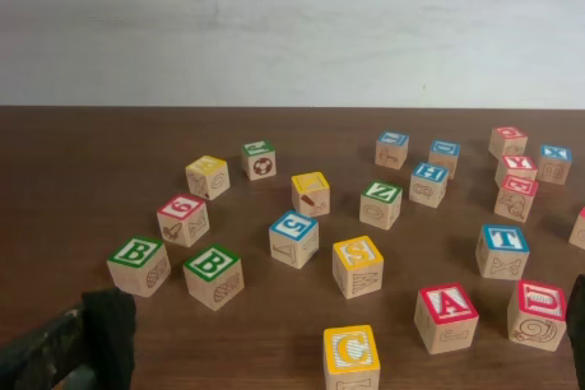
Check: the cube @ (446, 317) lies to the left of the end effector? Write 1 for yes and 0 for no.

0

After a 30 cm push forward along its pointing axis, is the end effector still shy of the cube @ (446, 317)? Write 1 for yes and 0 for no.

0

